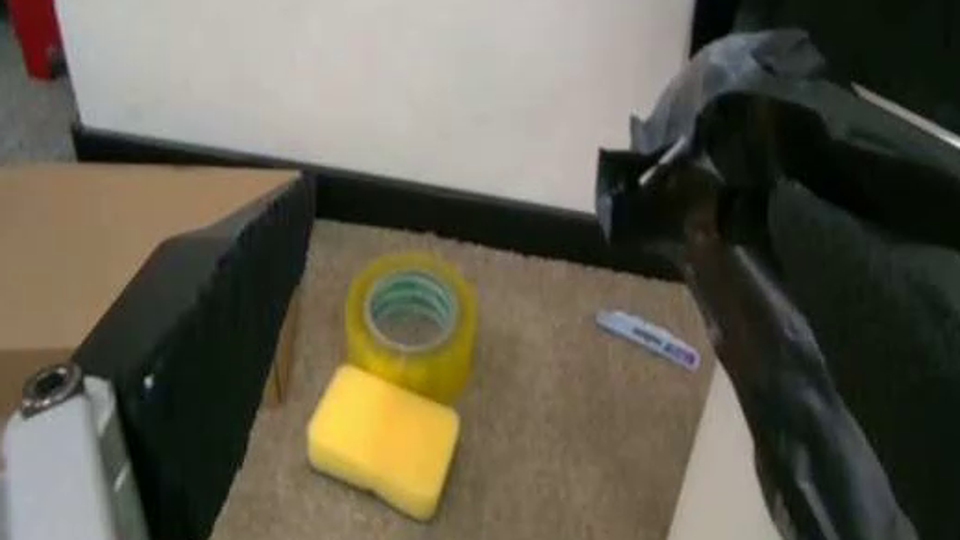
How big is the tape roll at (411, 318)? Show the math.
True size ≈ 12.1 cm
Edge pixels: (349, 293), (472, 343)
Size in pixels = √((472 − 349)² + (343 − 293)²) = 133 px
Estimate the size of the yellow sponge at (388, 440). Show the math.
True size ≈ 11.3 cm
Edge pixels: (318, 405), (447, 470)
Size in pixels = √((447 − 318)² + (470 − 405)²) = 144 px
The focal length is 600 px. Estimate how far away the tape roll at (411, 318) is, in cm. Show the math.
Depth = focal length × true size ÷ size in pixels = 600 × 12.1 ÷ 133 = 54.6 cm
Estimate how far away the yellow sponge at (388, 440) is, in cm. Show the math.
Depth = focal length × true size ÷ size in pixels = 600 × 11.3 ÷ 144 = 47.1 cm
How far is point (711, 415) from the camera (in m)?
0.36
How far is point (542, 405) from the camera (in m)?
0.56
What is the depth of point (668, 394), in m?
0.59
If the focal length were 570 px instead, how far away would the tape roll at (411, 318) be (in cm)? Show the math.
Depth = focal length × true size ÷ size in pixels = 570 × 12.1 ÷ 133 = 51.9 cm
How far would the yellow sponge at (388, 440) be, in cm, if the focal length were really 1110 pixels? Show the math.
Depth = focal length × true size ÷ size in pixels = 1110 × 11.3 ÷ 144 = 87.1 cm
